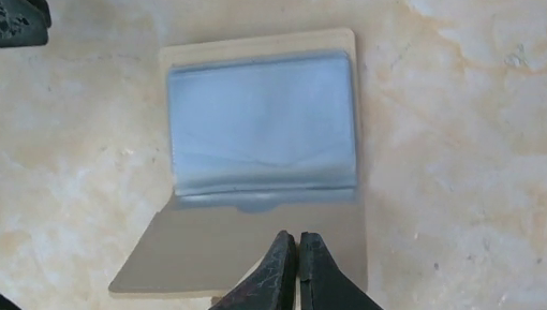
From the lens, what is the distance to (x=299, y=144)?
0.771 ft

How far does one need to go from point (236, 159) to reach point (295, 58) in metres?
0.061

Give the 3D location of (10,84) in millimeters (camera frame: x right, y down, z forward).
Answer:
(-153, -41, 286)

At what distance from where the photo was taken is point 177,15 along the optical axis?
26.4 centimetres

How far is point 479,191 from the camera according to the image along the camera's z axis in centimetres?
22.5

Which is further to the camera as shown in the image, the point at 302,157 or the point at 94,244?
the point at 94,244

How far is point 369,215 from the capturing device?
237mm

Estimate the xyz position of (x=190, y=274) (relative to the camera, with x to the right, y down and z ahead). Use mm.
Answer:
(-33, 48, 188)

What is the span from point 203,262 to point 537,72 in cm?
18.4

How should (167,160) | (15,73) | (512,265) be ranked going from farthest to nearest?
1. (15,73)
2. (167,160)
3. (512,265)

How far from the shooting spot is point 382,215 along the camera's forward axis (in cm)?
23.6

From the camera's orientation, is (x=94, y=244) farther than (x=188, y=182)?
Yes

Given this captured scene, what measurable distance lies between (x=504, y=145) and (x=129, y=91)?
0.667ft

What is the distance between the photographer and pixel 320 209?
225mm

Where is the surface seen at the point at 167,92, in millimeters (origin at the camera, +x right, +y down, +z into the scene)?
(-55, -33, 254)

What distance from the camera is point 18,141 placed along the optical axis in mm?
283

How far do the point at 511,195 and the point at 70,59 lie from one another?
9.92 inches

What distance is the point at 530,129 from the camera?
0.221 metres

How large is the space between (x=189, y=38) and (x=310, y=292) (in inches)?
7.85

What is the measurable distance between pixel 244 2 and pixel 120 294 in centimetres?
15.9

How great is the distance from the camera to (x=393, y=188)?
0.770ft

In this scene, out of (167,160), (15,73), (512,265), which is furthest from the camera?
(15,73)

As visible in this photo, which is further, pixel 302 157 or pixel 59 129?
pixel 59 129
